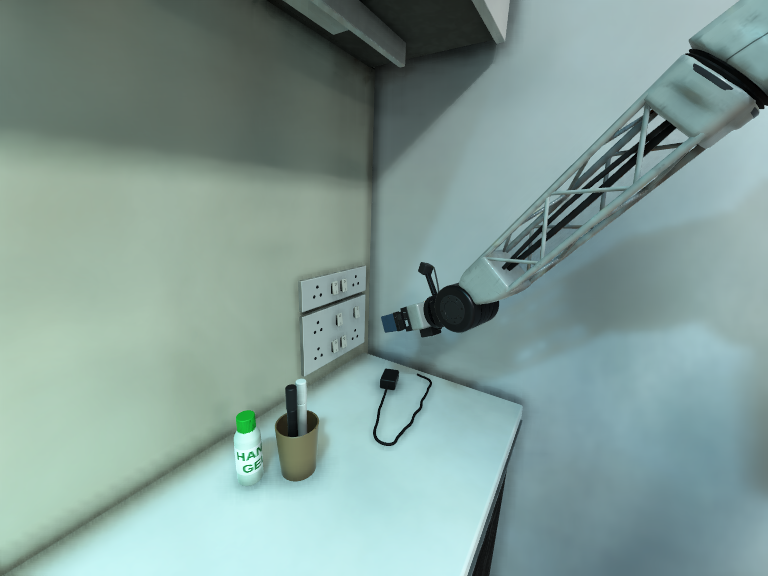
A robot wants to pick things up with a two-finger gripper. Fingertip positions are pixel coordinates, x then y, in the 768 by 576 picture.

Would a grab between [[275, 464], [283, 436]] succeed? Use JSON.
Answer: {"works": true}

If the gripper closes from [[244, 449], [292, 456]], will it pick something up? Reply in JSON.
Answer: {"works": false, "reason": "finger_hits_object"}

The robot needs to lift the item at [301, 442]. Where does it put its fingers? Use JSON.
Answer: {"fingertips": [[271, 451], [321, 447]]}

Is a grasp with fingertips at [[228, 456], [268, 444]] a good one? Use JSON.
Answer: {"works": false, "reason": "misses"}

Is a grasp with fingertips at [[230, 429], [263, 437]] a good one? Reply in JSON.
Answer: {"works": true}

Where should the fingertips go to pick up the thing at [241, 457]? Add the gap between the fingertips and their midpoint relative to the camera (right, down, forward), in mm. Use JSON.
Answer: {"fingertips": [[228, 438], [265, 429]], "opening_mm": 55, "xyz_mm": [-217, 232, 504]}

